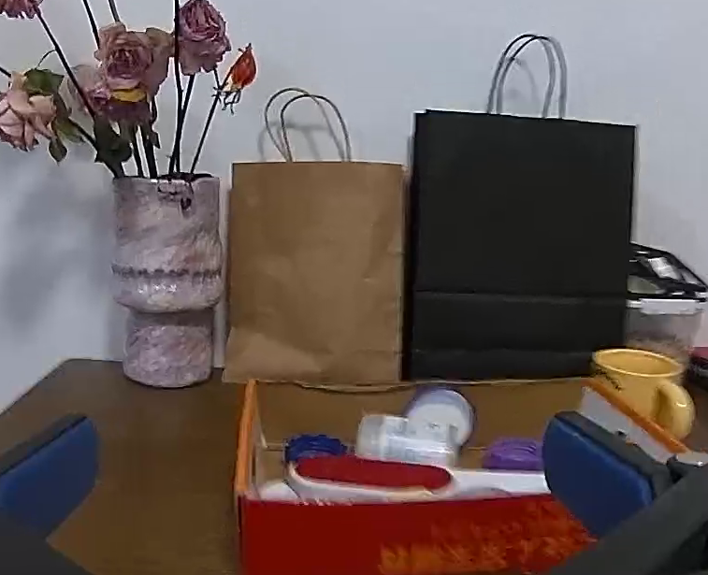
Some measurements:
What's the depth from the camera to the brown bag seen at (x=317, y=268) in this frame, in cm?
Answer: 79.8 cm
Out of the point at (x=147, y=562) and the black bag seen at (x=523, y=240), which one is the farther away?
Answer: the black bag seen at (x=523, y=240)
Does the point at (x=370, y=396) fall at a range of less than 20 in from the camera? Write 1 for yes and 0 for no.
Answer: 0
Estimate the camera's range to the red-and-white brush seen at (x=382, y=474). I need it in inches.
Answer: 21.0 in
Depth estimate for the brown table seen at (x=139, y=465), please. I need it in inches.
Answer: 22.9 in
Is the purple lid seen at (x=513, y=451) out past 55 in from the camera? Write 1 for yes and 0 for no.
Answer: 0
